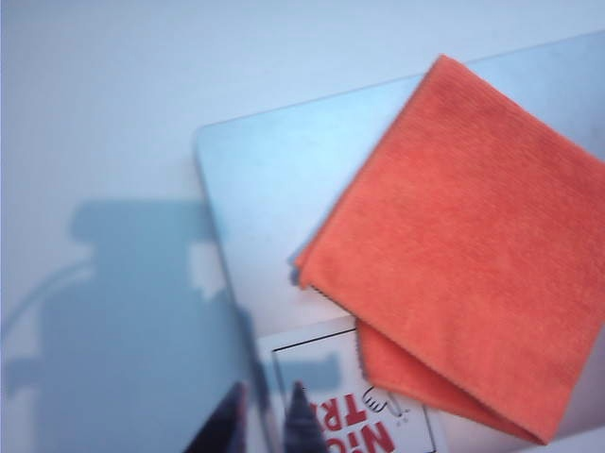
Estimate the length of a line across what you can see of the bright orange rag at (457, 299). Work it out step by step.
Real size ≈ 16.8 cm
Edge pixels: (395, 390), (568, 140)
Size in pixels = √((568 − 395)² + (390 − 140)²) = 304 px
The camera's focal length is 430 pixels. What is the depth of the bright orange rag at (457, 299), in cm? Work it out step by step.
Distance = focal length × real size / size in pixels = 430 × 16.8 / 304 = 23.8 cm
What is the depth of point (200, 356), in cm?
26.4
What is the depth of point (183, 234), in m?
0.27
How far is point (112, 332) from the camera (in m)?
0.26
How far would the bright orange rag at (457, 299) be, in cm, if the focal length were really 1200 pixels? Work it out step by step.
Distance = focal length × real size / size in pixels = 1200 × 16.8 / 304 = 66.3 cm
